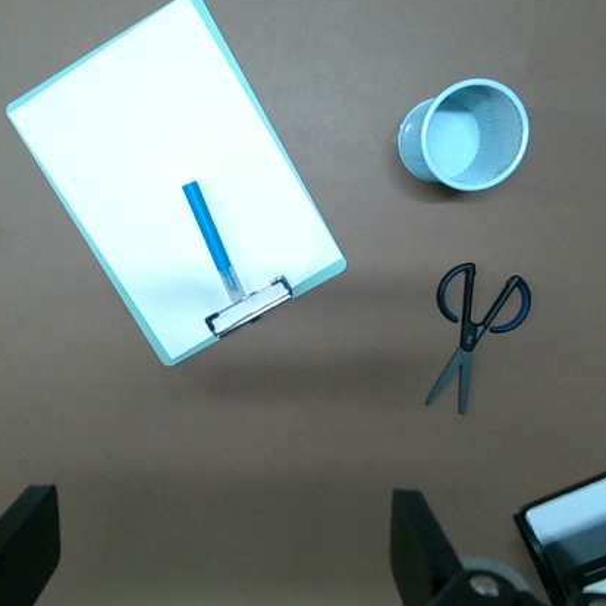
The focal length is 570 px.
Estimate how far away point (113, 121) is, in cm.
56.0
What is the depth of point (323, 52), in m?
0.55
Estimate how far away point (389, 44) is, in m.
0.55
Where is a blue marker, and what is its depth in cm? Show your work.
Location: (203, 217)
Edge pixels: (188, 183), (239, 300)
Span in pixels = √((239 - 188)² + (300 - 183)²) = 128 px
Actual span ≈ 12.9 cm
Depth = focal length · actual span / span in pixels = 570 · 12.9 / 128 = 57.4 cm
